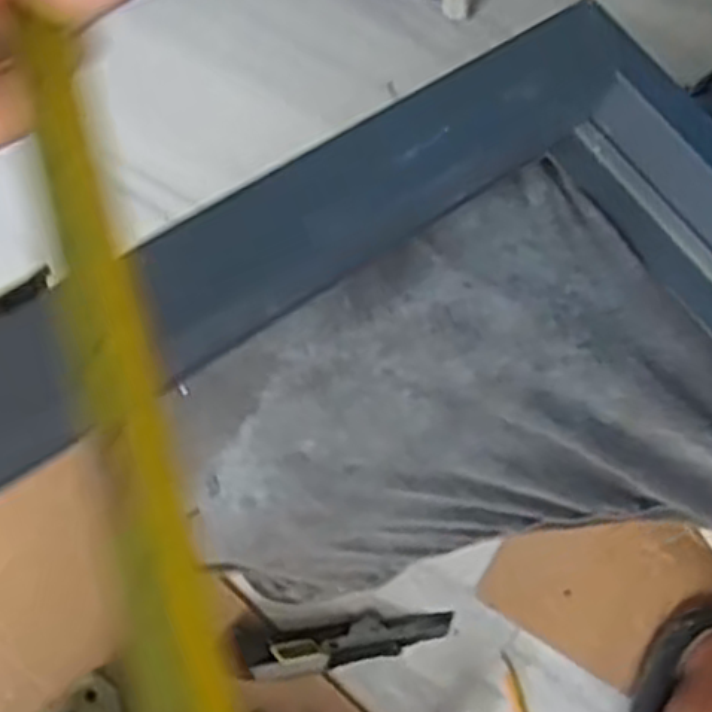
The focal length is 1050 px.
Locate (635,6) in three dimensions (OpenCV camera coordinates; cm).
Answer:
(23.3, -29.1, 89.4)

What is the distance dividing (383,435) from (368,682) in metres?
0.421

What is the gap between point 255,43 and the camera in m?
0.860

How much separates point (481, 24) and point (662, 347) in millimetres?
532

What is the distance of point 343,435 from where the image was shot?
15.33 inches

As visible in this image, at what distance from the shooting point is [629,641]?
77.8 centimetres

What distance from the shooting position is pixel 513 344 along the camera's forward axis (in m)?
0.400

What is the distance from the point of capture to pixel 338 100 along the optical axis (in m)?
0.874

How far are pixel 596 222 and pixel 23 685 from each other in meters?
0.554

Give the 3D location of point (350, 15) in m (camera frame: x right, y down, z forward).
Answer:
(-0.004, -0.278, 0.874)

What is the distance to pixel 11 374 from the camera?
0.306m

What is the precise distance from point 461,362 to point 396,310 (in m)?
0.031

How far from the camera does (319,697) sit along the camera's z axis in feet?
2.475

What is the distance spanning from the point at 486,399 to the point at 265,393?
0.276ft

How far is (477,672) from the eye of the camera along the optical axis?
2.511ft

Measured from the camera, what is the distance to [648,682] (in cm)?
73.5

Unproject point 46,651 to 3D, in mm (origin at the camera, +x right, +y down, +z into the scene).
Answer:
(-227, 218, 765)
